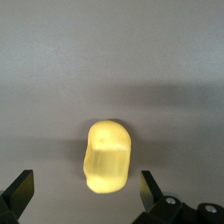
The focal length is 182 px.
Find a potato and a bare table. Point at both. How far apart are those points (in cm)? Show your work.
Potato: pixel (107, 156), depth ≈ 21.6 cm
Bare table: pixel (97, 55), depth ≈ 23.4 cm
Difference across the image ≈ 12.7 cm
Depth difference = 23.4 - 21.6 = 1.8 cm
Distance = √(difference across the image² + depth difference²) = √(12.7² + 1.8²) = 12.8 cm
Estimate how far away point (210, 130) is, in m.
0.235
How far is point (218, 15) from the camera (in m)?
0.209
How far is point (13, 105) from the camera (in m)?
0.258
